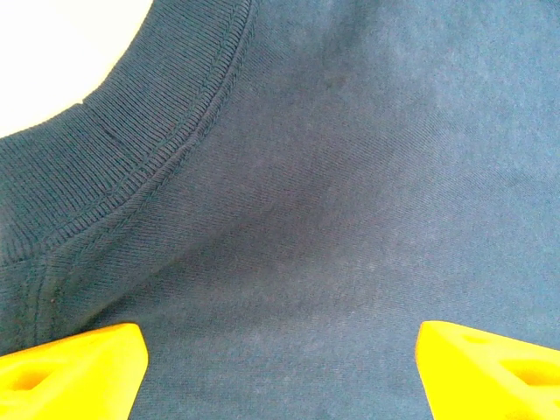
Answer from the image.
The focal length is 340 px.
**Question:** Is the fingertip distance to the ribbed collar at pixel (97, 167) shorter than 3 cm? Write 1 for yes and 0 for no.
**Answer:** 0

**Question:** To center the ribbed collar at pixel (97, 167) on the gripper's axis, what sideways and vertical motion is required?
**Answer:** 4.4 cm left, then 4.5 cm up

